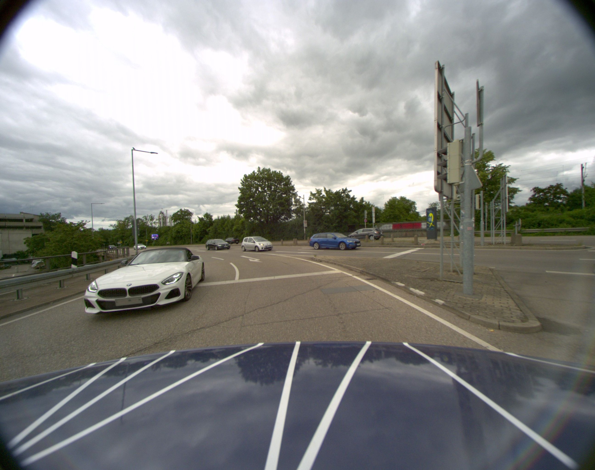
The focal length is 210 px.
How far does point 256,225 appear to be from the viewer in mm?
49631

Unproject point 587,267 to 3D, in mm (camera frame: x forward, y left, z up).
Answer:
(6825, -9443, -984)

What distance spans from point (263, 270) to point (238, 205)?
3606 cm

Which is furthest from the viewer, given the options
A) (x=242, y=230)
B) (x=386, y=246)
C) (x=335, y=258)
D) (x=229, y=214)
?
(x=229, y=214)

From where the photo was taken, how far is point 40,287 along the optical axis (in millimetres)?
5922

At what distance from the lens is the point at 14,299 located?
6174mm

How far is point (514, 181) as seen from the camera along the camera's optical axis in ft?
76.5

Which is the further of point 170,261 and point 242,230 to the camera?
point 242,230

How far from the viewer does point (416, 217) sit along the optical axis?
49574 millimetres

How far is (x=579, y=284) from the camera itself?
527 centimetres

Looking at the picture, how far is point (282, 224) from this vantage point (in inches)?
1726

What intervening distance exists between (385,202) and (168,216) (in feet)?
243

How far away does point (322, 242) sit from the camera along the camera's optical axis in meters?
17.7

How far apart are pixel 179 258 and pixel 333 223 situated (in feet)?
101

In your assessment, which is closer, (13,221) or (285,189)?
(285,189)

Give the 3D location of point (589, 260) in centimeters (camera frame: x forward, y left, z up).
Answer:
(777, -1081, -86)

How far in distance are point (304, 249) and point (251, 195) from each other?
2709cm

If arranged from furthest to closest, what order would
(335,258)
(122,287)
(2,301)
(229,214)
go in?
(229,214)
(335,258)
(2,301)
(122,287)

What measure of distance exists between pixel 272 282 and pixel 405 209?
56.4 meters

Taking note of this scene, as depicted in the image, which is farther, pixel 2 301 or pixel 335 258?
pixel 335 258

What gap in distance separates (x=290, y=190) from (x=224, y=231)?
22.9m

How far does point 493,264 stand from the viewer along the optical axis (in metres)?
8.12

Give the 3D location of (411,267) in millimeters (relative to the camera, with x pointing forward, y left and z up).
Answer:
(7670, -4146, -1106)
